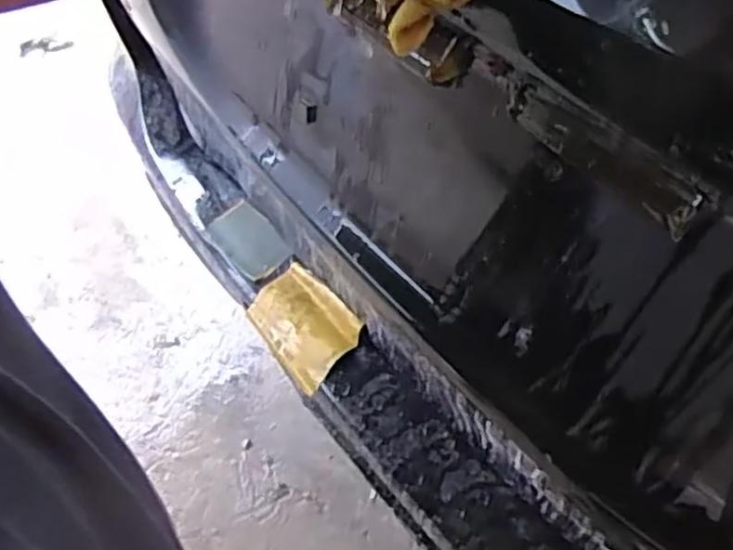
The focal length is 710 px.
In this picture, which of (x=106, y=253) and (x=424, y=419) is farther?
(x=106, y=253)

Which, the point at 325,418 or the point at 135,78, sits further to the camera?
the point at 135,78

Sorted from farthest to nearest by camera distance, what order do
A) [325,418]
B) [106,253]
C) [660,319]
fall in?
1. [106,253]
2. [325,418]
3. [660,319]

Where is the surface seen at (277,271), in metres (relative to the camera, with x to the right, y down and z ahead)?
(-0.106, -0.004, 0.847)

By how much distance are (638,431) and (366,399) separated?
1.221ft

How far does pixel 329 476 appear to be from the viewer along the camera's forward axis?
4.568 ft

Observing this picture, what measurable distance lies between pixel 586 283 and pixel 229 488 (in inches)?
44.84

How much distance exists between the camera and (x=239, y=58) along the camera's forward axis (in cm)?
61.8

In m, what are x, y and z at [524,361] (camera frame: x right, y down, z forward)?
(0.105, 0.058, 0.471)

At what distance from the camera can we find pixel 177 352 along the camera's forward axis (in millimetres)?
1567

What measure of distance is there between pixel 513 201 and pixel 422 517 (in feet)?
1.28

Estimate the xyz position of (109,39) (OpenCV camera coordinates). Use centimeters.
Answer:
(-76.9, -70.4, 213.2)

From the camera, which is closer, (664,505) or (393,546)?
(664,505)

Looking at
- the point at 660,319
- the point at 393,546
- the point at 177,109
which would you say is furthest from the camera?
the point at 393,546

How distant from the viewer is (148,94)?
39.51 inches

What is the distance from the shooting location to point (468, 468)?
2.272 ft

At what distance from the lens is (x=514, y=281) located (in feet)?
1.50

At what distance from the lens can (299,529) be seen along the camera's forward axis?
1343mm

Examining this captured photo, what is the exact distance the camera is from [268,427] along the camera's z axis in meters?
1.46

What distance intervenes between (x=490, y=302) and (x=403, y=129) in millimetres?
133

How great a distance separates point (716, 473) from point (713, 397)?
0.05 meters

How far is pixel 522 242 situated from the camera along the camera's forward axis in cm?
44.0

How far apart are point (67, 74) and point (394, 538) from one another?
1.65m
